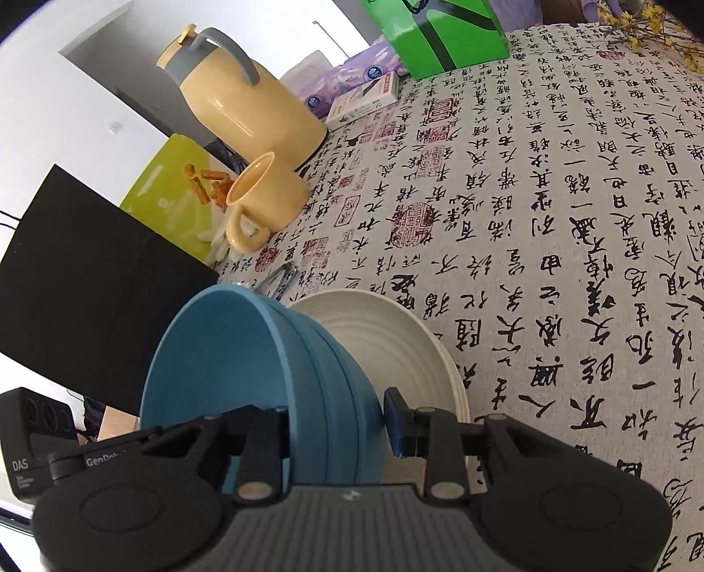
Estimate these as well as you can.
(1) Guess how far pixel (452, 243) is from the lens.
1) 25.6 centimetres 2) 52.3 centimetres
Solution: 1) 25.6 centimetres
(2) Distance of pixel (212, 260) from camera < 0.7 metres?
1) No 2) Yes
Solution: 2) Yes
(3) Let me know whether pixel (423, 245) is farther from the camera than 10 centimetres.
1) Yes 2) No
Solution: 1) Yes
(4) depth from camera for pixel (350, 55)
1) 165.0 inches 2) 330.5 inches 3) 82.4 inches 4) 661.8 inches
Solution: 3) 82.4 inches
